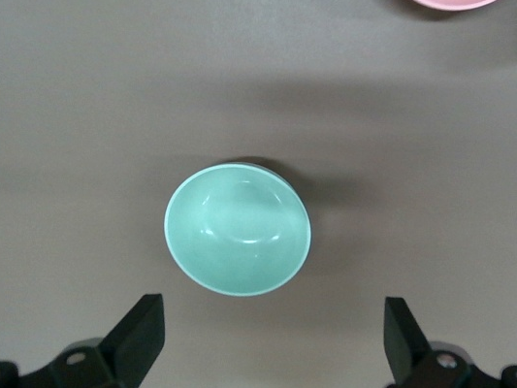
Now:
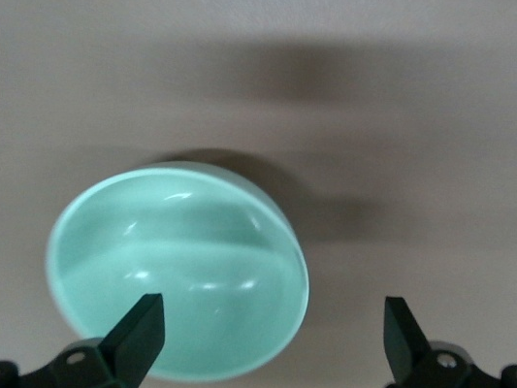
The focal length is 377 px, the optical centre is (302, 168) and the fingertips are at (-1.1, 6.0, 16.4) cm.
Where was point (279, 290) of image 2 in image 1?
[294, 240]
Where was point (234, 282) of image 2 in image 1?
[266, 237]
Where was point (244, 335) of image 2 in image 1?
[273, 267]
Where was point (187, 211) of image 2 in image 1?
[238, 193]
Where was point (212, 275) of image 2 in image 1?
[253, 233]
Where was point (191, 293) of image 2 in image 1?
[240, 243]
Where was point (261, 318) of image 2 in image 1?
[283, 257]
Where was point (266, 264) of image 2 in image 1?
[286, 226]
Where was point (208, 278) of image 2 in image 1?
[250, 235]
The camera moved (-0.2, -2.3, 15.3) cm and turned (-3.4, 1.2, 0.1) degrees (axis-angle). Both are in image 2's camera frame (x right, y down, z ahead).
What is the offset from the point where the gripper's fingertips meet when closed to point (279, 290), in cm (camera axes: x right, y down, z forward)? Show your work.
Match in image 1: (294, 240)
Lens distortion: small
With the camera's turn undone = (294, 240) rotated by (3.4, -1.2, -0.1) degrees = (286, 217)
Parallax in y = 217 − 290 = -73 px
Pixels from centre = 217 − 168 = 49 px
Depth = (focal length × move down − pixels from centre × move ahead) / parallax = (377 × (-2.3) − 49 × 15.3) / (-73) = (-867.1 − 749.7) / (-73) = -1616.8 / (-73) = 22.1 cm
Right of the camera = (x − centre x) × depth / focal length = (279 − 302) × 22.1 / 377 = -1.3 cm
Down from the camera = (y − centre y) × depth / focal length = (290 − 168) × 22.1 / 377 = 7.2 cm
Offset = (right, down, depth) − fingertips = (-1.3, 7.2, 22.1) − (-1.1, 6.0, 16.4) = (-0.2, 1.2, 5.7) cm
Between the fingers? no
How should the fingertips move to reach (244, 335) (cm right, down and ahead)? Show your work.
Match in image 1: (273, 267)
Lens distortion: small
With the camera's turn undone = (273, 267) rotated by (3.4, -1.2, -0.1) degrees = (266, 244)
Parallax in y = 244 − 335 = -91 px
Pixels from centre = 244 − 168 = 76 px
Depth = (focal length × move down − pixels from centre × move ahead) / parallax = (377 × (-2.3) − 76 × 15.3) / (-91) = (-867.1 − 1162.8) / (-91) = -2029.9 / (-91) = 22.3 cm
Right of the camera = (x − centre x) × depth / focal length = (244 − 302) × 22.3 / 377 = -3.4 cm
Down from the camera = (y − centre y) × depth / focal length = (335 − 168) × 22.3 / 377 = 9.9 cm
Offset = (right, down, depth) − fingertips = (-3.4, 9.9, 22.3) − (-1.1, 6.0, 16.4) = (-2.3, 3.9, 5.9) cm
Between the fingers? no
